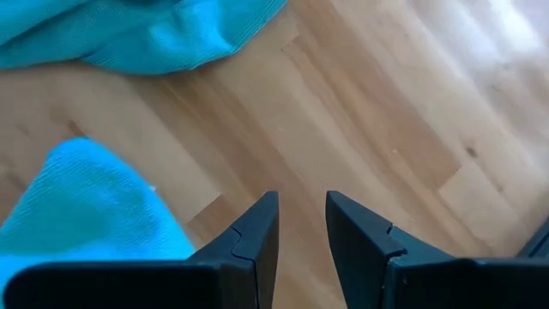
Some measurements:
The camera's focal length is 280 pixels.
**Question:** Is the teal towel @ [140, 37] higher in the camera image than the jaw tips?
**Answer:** Yes.

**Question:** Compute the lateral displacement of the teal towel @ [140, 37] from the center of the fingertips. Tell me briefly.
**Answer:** Measured left/right from the fingertips, the teal towel @ [140, 37] sits 10.2 cm left.

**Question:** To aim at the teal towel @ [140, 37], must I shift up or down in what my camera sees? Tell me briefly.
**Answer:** Going by the hand-eye camera, the hand must shift toward the teal towel @ [140, 37] up.

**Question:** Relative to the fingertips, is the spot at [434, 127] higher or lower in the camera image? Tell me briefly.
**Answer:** The spot at [434, 127] is higher in the camera image.

